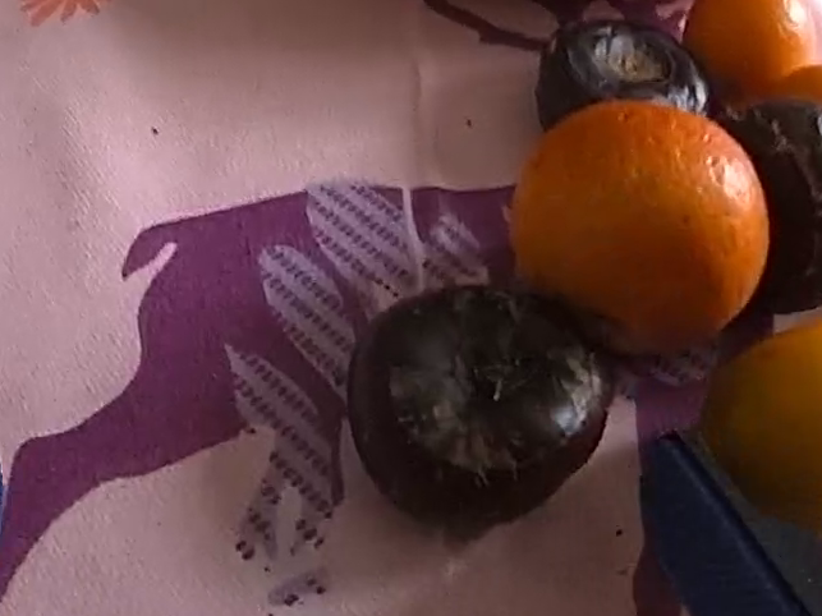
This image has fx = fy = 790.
<question>I need the small yellow fruit located at (804,431) at the biggest orange located at (644,220). Do I move it left or right in the picture?</question>
<answer>Left.</answer>
<question>Getting the biggest orange located at (644,220) to the chestnut means moving it which way on screen, right or left?</question>
<answer>Left.</answer>
<question>Hey, can you tell me if the chestnut is narrower than 2.9 inches?</question>
<answer>Yes.</answer>
<question>The biggest orange located at (644,220) won't move. To reach it, does the small yellow fruit located at (804,431) go up or down in the image?</question>
<answer>Up.</answer>
<question>Looking at the picture, is the biggest orange located at (644,220) down or up from the chestnut? Just say which.</question>
<answer>Up.</answer>
